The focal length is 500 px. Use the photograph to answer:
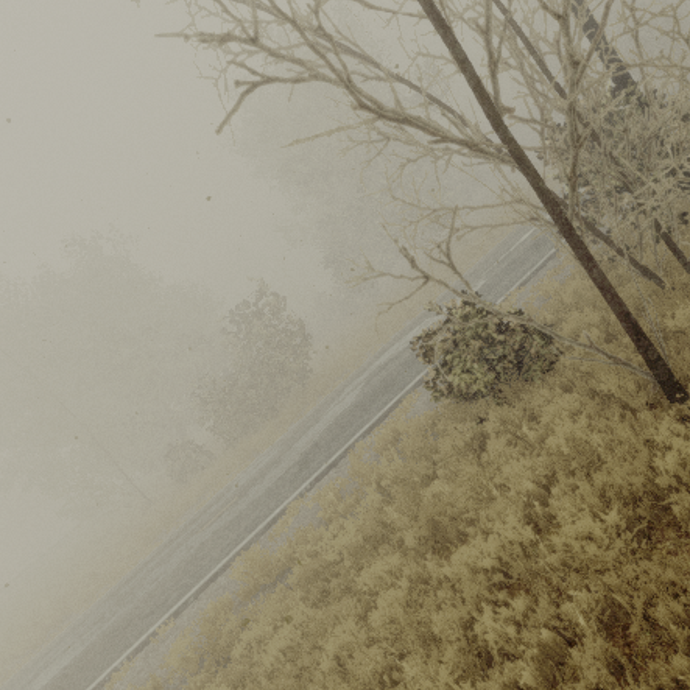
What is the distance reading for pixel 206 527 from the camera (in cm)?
1497

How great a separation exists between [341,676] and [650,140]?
24.5ft

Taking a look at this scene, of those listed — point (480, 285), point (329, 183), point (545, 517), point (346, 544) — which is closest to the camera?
point (545, 517)

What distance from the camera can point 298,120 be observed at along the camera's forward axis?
3039 cm

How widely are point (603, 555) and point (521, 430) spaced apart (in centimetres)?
305

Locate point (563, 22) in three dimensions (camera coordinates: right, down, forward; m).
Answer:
(1.91, -2.82, 4.09)

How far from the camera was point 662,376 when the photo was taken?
5.40m

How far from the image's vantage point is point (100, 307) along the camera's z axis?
31.7 m

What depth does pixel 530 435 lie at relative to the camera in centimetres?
694

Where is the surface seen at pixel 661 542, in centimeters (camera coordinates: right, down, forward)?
(291, 180, 454)

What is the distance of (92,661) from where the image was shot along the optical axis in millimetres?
12120

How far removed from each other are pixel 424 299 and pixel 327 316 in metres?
24.0

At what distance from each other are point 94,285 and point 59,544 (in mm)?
27614

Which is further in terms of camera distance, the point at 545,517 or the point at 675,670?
the point at 545,517

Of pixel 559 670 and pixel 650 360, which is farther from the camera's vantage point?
pixel 650 360

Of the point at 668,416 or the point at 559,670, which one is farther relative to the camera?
the point at 668,416

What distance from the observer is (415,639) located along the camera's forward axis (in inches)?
213

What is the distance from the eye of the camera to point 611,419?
19.7ft

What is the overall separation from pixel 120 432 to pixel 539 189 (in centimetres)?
3319

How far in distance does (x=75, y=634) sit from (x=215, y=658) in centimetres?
979

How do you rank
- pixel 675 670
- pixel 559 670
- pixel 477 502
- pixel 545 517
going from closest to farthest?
pixel 675 670, pixel 559 670, pixel 545 517, pixel 477 502

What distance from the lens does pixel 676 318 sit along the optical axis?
6096mm
